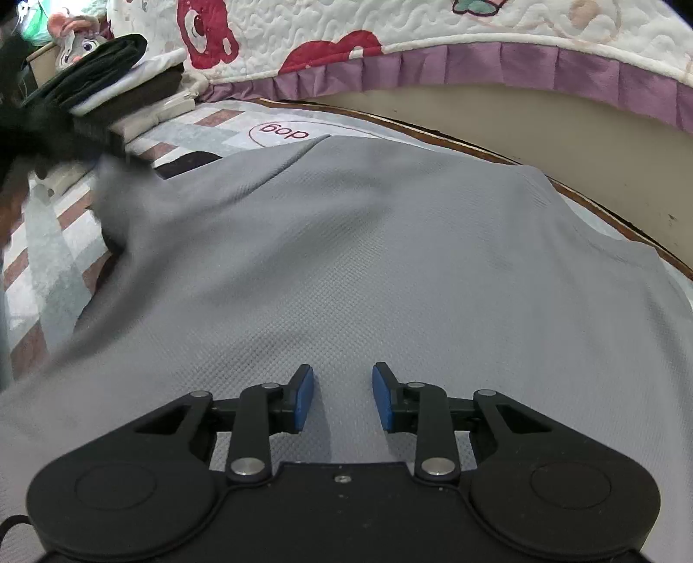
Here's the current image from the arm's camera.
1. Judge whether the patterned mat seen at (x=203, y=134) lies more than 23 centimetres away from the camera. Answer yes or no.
yes
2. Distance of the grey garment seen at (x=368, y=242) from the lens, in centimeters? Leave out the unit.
21.5
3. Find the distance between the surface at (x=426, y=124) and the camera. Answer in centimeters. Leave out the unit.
34.2
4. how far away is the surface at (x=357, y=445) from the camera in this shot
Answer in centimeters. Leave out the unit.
13.6
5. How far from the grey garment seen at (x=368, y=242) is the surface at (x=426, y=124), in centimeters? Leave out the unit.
23.4
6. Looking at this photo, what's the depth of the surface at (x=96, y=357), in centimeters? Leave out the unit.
17.1
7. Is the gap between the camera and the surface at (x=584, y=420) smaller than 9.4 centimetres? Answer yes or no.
no
